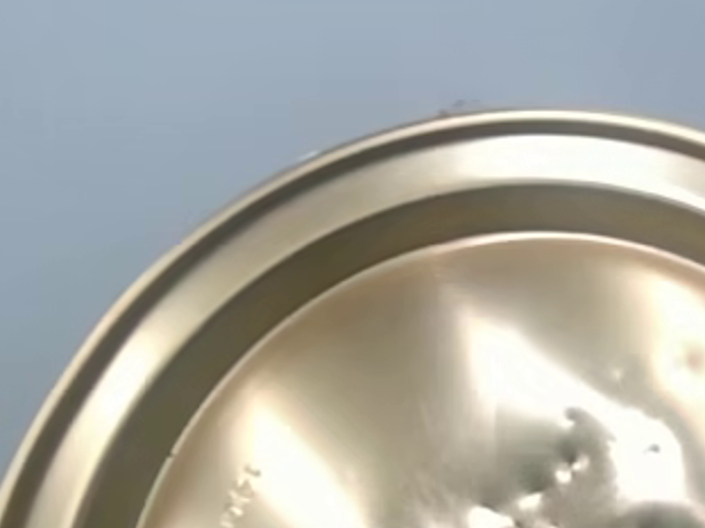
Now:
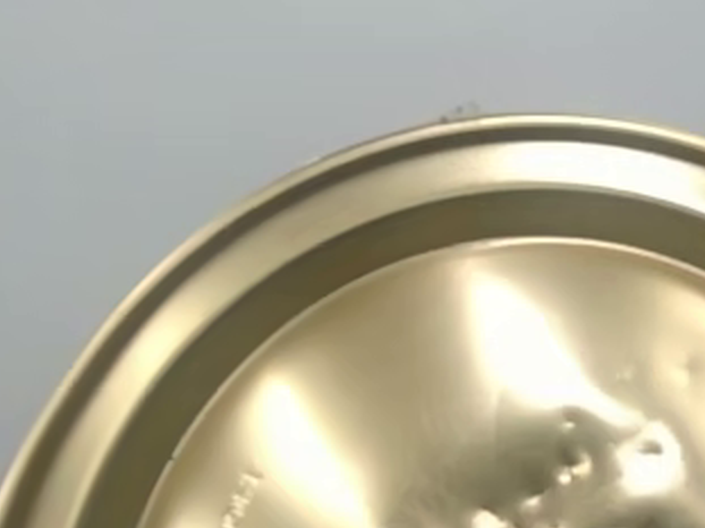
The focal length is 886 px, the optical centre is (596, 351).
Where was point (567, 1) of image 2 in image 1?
out of view
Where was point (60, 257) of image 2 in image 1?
out of view
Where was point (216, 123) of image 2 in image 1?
out of view
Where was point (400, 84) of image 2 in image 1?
out of view
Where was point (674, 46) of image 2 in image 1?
out of view
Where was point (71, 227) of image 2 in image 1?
out of view
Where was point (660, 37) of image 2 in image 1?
out of view
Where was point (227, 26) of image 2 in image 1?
out of view
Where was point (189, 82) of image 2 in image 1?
out of view
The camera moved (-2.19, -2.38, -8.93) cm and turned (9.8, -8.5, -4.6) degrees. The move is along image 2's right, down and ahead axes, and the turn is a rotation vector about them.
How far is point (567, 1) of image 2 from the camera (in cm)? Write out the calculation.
In image 1: out of view, so can't triangulate
Depth by eye: about 41.7 cm
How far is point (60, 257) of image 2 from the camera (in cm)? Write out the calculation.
In image 1: out of view, so can't triangulate
Depth by eye: about 39.4 cm
